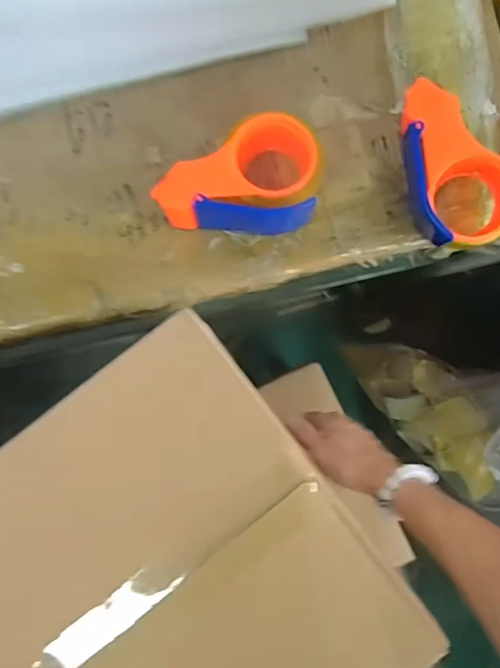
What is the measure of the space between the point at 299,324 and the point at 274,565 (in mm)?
894

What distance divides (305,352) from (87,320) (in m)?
0.813

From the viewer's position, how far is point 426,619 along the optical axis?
13.81 inches

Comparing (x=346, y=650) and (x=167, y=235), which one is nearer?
(x=346, y=650)

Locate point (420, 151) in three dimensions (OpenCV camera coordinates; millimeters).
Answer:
(153, -164, 456)

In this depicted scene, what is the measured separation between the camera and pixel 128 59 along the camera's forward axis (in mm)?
853

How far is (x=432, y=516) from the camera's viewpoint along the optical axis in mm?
431

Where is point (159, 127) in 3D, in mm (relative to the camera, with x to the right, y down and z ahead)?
(-94, -214, 527)

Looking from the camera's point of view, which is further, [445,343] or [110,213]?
[445,343]

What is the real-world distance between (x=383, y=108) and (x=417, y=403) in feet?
1.727

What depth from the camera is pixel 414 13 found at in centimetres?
50.2

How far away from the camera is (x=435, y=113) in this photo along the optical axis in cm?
45.1

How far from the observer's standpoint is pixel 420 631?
1.142 feet

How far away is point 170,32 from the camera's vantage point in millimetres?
850

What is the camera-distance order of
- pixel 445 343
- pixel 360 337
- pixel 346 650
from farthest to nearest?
pixel 360 337
pixel 445 343
pixel 346 650

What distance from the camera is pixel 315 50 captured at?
0.529 metres

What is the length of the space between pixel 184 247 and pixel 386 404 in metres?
0.575

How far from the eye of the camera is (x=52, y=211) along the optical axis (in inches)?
20.39

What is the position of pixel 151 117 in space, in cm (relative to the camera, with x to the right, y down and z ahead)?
(-10.2, -22.5, 52.8)

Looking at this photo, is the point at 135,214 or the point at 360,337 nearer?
the point at 135,214

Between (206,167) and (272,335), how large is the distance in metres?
0.834

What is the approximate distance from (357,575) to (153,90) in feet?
1.603

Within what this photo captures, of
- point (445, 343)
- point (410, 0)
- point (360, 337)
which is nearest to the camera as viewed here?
point (410, 0)
